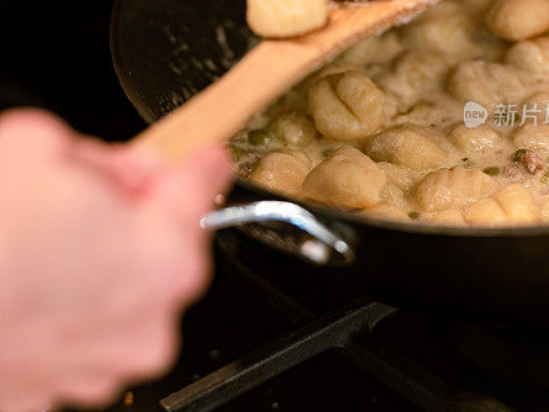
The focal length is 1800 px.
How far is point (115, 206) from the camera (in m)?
0.66
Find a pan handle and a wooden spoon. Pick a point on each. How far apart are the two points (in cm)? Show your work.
Pan handle: pixel (291, 216), depth ≈ 78.8 cm
Wooden spoon: pixel (299, 58), depth ≈ 85.8 cm
Difference in the image plane ≈ 7.1 cm
Depth difference = 85.8 - 78.8 = 7.0 cm
Straight-line distance = √(difference in the image plane² + depth difference²) = √(7.1² + 7.0²) = 10.0 cm
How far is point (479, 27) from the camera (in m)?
1.17
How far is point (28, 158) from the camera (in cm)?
66.6
